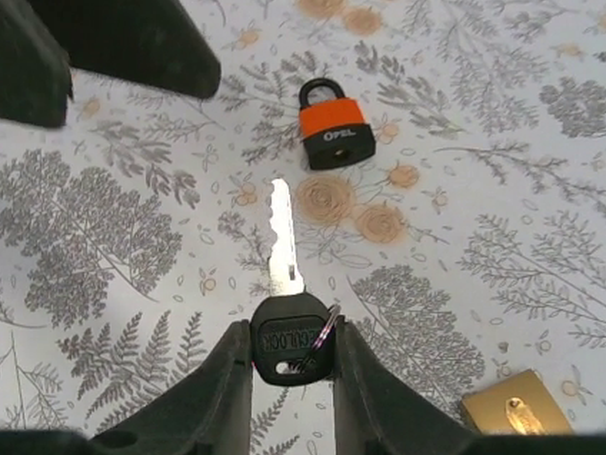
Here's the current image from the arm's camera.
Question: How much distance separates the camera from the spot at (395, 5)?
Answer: 17.7 in

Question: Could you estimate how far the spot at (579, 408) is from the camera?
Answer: 11.9 in

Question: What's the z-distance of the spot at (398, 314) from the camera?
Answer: 13.2 in

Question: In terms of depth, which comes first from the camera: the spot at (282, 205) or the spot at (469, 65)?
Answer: The spot at (282, 205)

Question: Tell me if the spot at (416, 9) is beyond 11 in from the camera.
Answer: Yes

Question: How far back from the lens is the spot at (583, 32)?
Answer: 16.8 in

